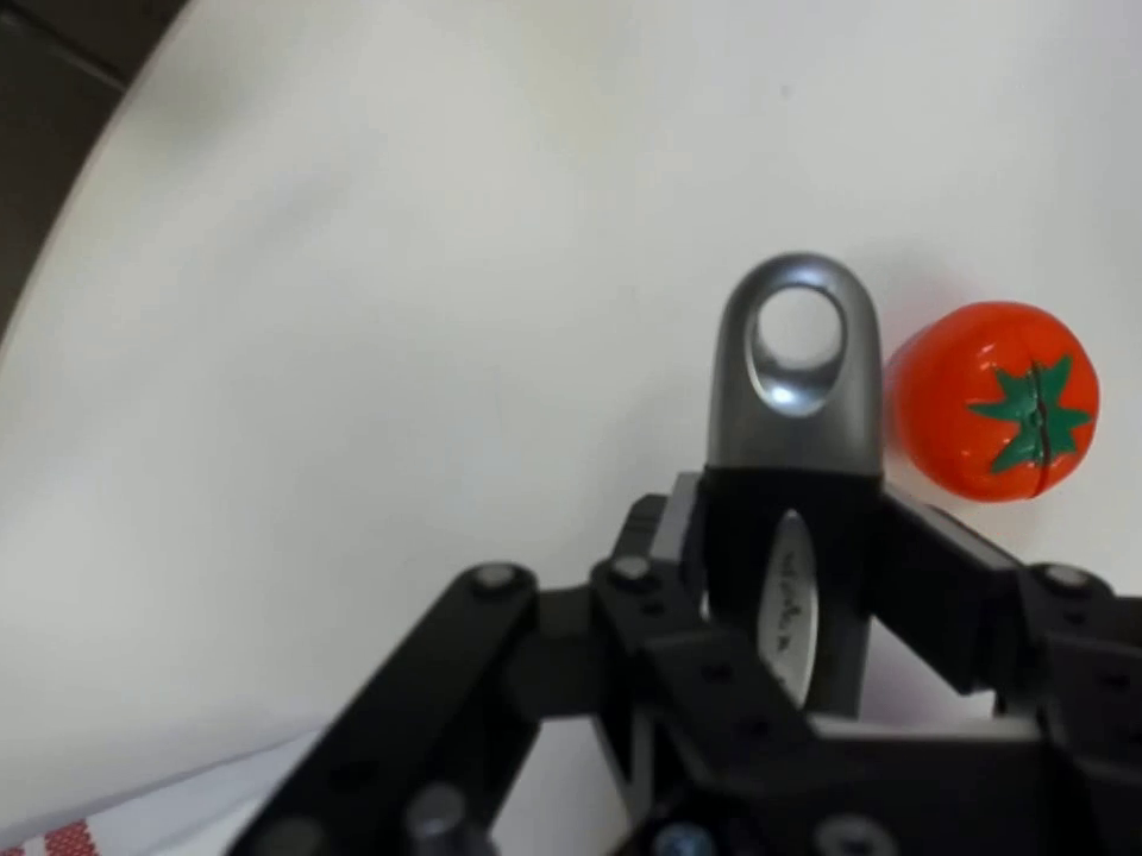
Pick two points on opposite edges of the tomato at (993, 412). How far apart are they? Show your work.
Actual size ~ 5.7 cm
Edge pixels: (988, 302), (998, 502)
Size in the image = sqrt((998 - 988)**2 + (502 - 302)**2) = 200 px
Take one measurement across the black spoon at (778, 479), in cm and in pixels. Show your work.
Actual size ~ 3.2 cm
Edge pixels: (703, 473), (881, 489)
Size in the image = sqrt((881 - 703)**2 + (489 - 473)**2) = 179 px
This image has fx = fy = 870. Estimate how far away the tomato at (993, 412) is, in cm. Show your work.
Depth = focal length * actual size / size in the image = 870 * 5.7 / 200 = 24.8 cm
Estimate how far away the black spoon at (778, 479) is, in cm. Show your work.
Depth = focal length * actual size / size in the image = 870 * 3.2 / 179 = 15.6 cm
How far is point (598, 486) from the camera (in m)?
0.267
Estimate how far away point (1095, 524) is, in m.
0.303
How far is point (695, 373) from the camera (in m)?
0.266
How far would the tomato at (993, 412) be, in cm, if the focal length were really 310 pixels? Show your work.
Depth = focal length * actual size / size in the image = 310 * 5.7 / 200 = 8.8 cm
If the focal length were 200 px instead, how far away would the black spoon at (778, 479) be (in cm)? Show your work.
Depth = focal length * actual size / size in the image = 200 * 3.2 / 179 = 3.6 cm
